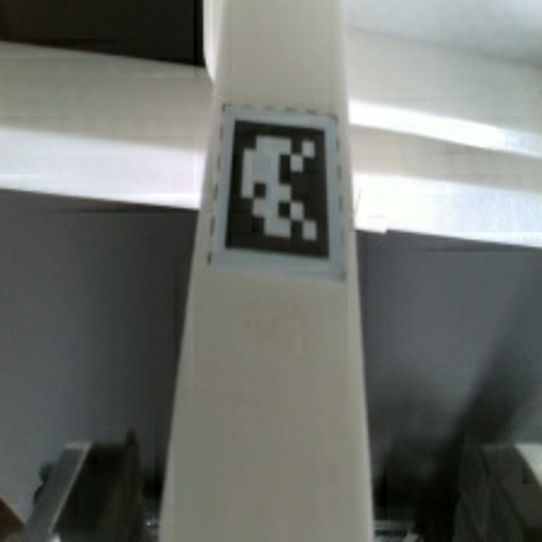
I want to know how far the spot at pixel (97, 289) is from the camera. Report lengths in m. Round it. 0.25 m
Depth reading at the spot at pixel (110, 68) in m? Round it. 0.17 m
What is the distance between the camera and the spot at pixel (163, 446) in m? Round it. 0.38 m
Taking depth into account, what's the distance between the spot at pixel (97, 289) and the spot at pixel (163, 446) in m? Round it. 0.15 m
Which of the two, the spot at pixel (410, 272) or the spot at pixel (88, 356), is further from the camera? the spot at pixel (88, 356)
How far does the camera sit from the spot at pixel (482, 417) in m? Round it. 0.34 m
What depth would a depth sensor at the camera report for the spot at pixel (519, 427) in m? Round it. 0.35 m
